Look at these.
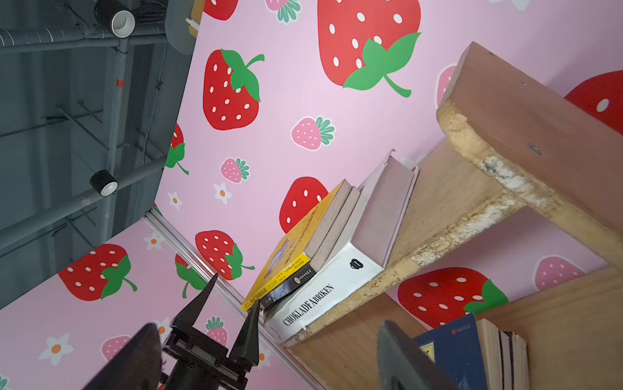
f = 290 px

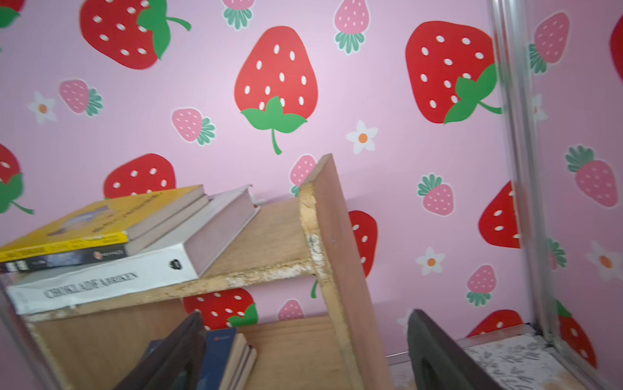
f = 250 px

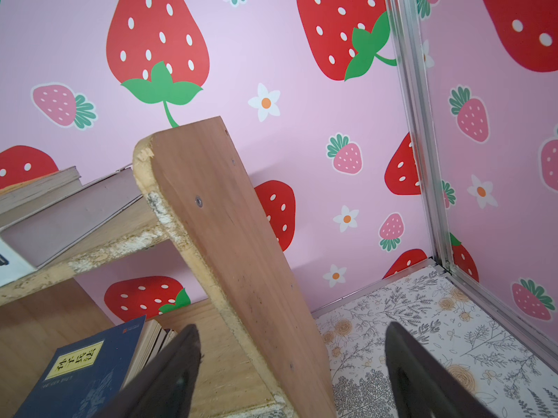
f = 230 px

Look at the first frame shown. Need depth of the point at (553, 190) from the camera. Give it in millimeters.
175mm
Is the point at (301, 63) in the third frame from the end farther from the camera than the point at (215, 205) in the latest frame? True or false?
true
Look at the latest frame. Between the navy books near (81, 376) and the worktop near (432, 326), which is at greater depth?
the worktop
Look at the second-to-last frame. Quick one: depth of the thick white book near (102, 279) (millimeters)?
259mm
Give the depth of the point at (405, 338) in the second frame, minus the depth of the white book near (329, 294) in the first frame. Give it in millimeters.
291mm
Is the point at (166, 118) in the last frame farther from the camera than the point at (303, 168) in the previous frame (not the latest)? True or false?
false
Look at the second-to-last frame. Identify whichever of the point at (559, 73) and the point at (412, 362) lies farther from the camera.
the point at (559, 73)
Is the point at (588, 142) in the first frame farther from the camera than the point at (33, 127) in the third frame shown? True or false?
false
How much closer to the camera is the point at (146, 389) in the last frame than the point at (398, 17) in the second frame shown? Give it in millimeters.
389mm
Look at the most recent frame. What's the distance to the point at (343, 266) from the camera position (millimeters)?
598mm
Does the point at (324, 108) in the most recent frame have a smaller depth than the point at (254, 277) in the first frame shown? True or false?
true
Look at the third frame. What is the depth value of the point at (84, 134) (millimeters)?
458mm
